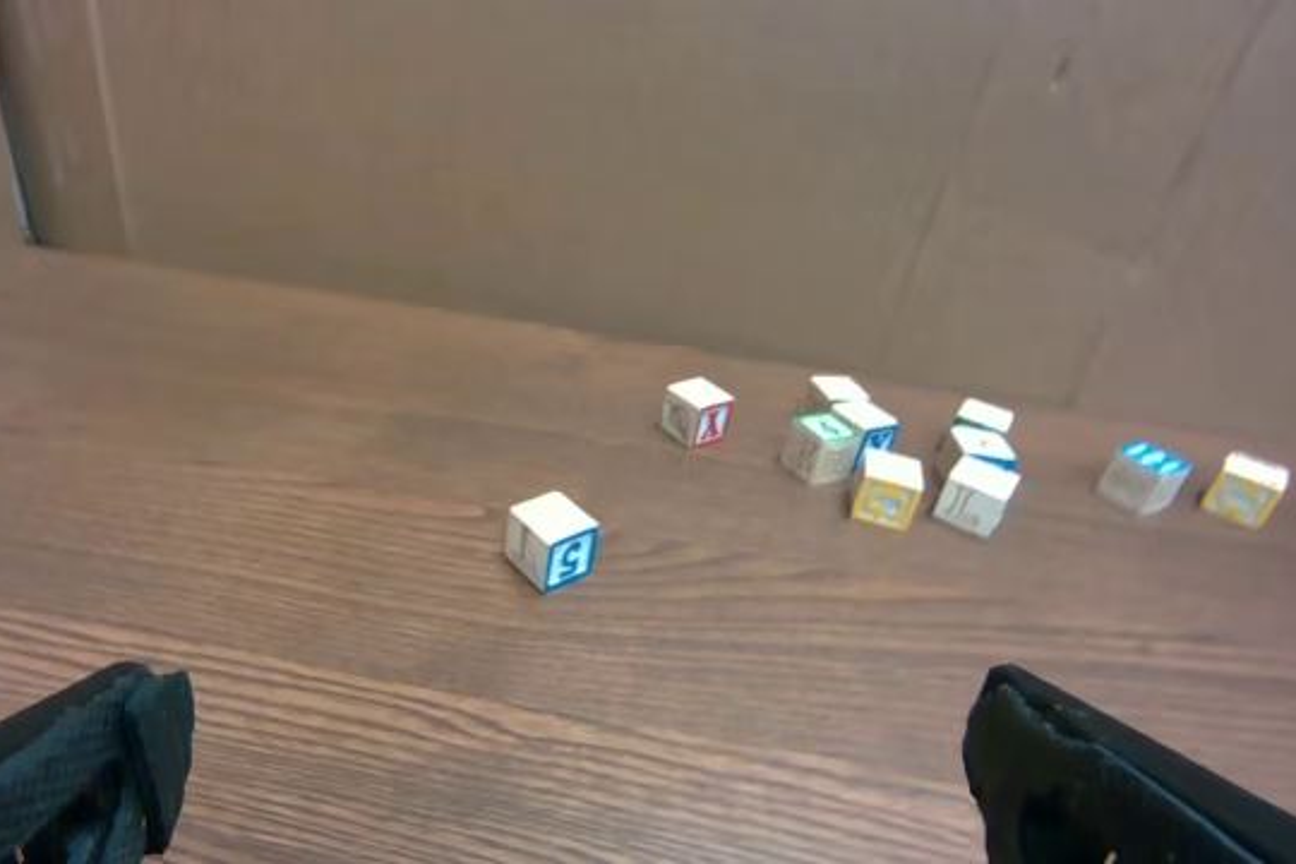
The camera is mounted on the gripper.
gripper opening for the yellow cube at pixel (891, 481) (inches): 1.4
